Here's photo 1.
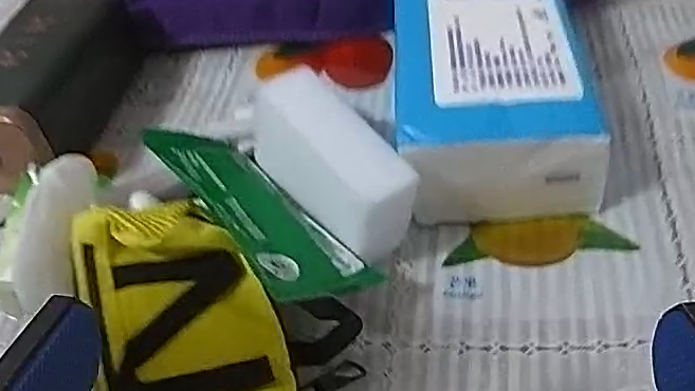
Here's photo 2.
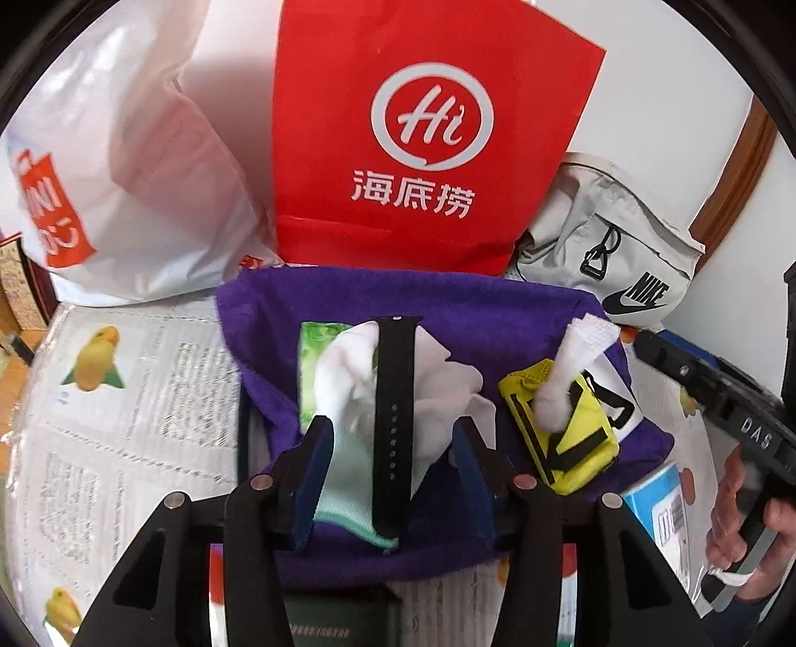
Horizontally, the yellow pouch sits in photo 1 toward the left.
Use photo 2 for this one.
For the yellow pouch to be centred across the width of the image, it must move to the left.
